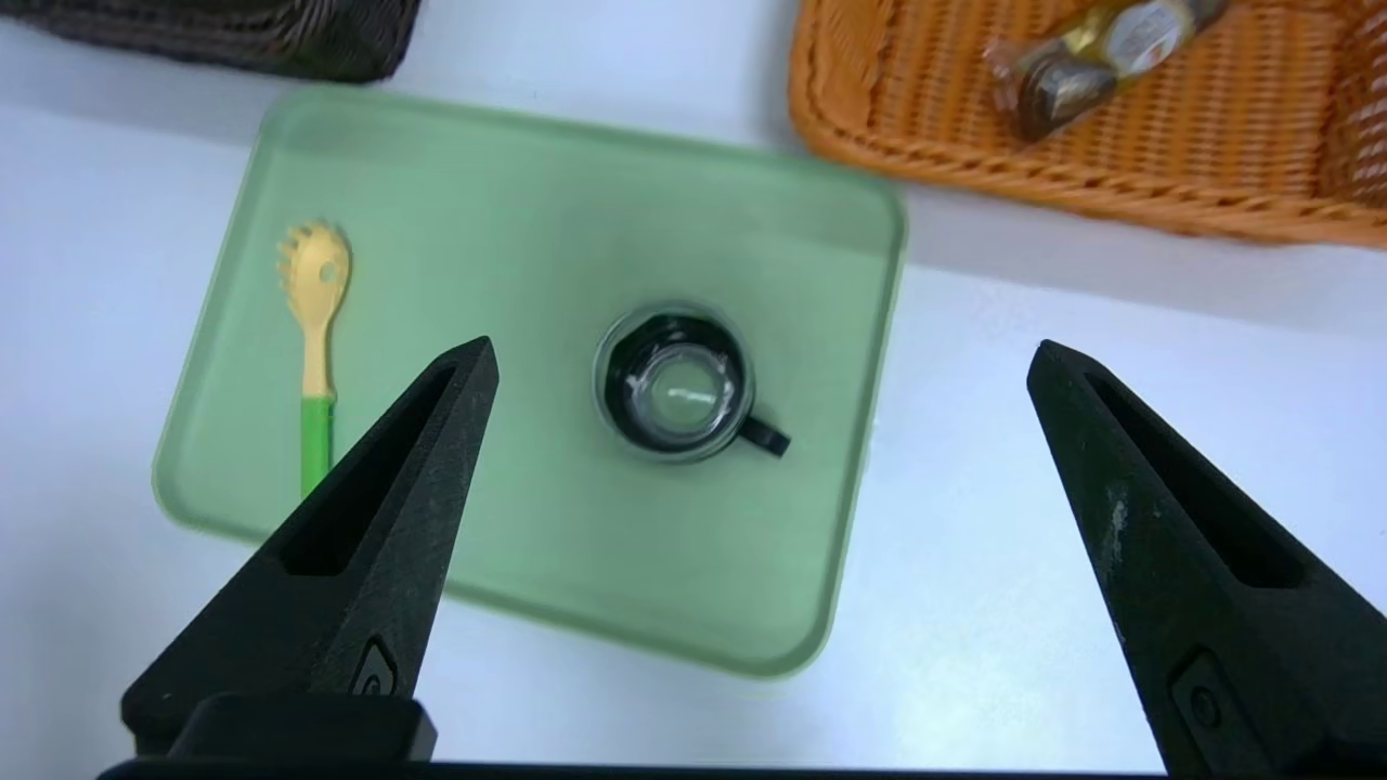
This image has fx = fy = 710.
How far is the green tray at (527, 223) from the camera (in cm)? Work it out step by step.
Actual size: about 38.5 cm
Edges: (215, 267), (865, 440)
Size in the image = sqrt((865 - 215)^2 + (440 - 267)^2) = 673 px
Depth = focal length * actual size / size in the image = 710 * 38.5 / 673 = 40.6 cm
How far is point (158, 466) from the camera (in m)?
0.392
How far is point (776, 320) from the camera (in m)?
0.375
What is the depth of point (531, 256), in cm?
39.5
